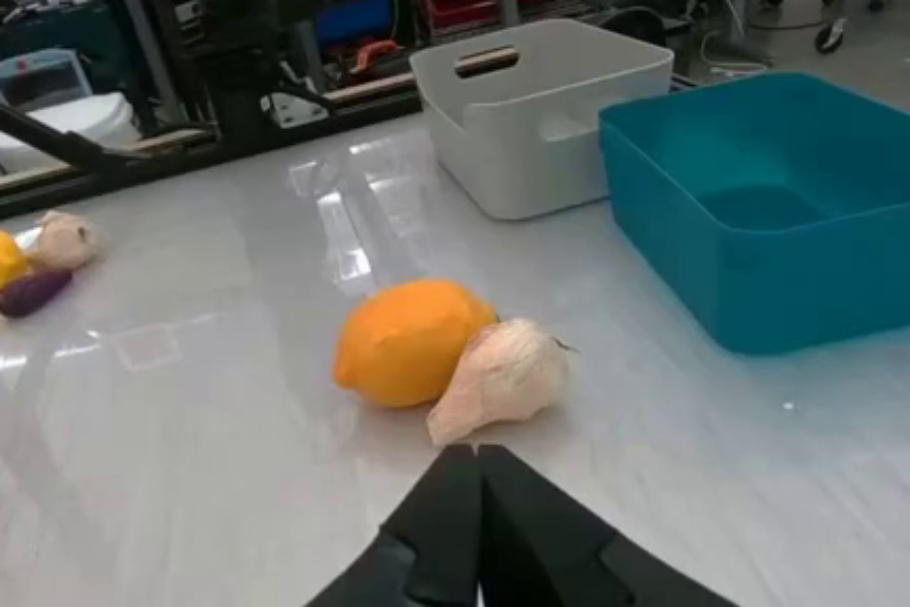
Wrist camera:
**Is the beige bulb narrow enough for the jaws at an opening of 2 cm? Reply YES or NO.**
NO.

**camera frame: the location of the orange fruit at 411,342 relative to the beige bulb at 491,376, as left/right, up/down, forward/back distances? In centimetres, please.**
Left: 3.3 cm; up: 1.4 cm; forward: 1.7 cm.

